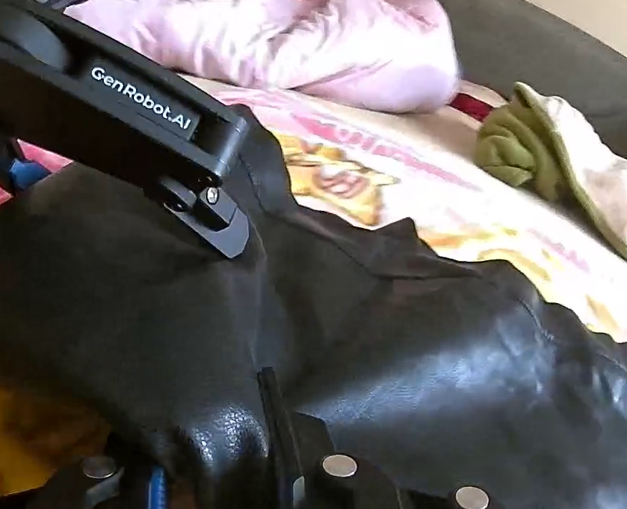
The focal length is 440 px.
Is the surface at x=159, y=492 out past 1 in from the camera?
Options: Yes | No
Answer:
Yes
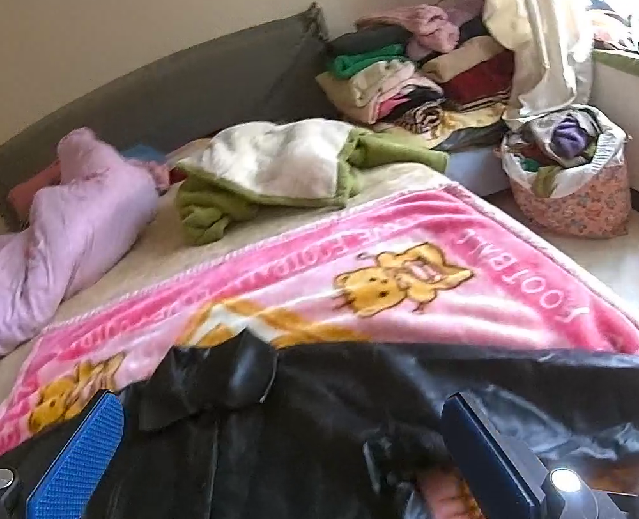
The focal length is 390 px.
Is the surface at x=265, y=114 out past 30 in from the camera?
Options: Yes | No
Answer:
Yes
